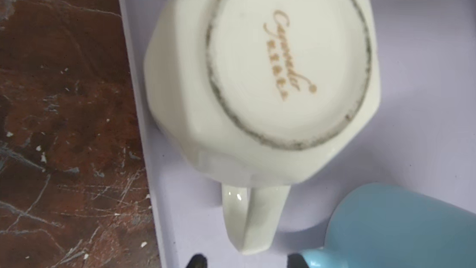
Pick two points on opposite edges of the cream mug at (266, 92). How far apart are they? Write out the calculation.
True size: about 5.8 cm
Opposite edges: (163, 10), (340, 150)
Size in pixels = sqrt((340 - 163)^2 + (150 - 10)^2) = 226 px
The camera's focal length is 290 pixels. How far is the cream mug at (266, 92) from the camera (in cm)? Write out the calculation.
Depth = focal length * true size / size in pixels = 290 * 5.8 / 226 = 7.4 cm
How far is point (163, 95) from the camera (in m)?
0.08
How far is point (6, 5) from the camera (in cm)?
15.7
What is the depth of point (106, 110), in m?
0.17
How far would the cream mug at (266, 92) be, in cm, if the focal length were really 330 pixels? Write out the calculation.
Depth = focal length * true size / size in pixels = 330 * 5.8 / 226 = 8.5 cm
